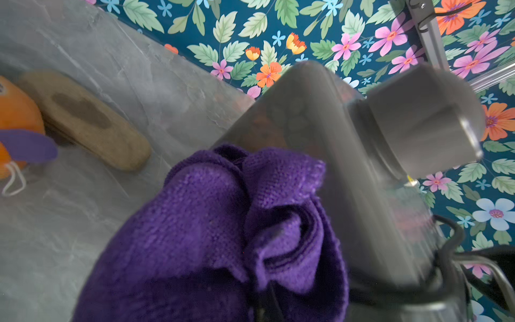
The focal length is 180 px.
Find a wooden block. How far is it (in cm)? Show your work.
Location: (74, 112)
Edges: (69, 139), (97, 99)
Apparent size = sqrt((97 - 69)**2 + (139 - 99)**2) = 49 px
Actual size ~ 6.1 cm
Distance from the camera = focal length * actual size / apparent size = 180 * 6.1 / 49 = 22.4 cm
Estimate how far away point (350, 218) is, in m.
0.098
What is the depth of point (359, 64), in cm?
52.7
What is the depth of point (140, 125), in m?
0.312
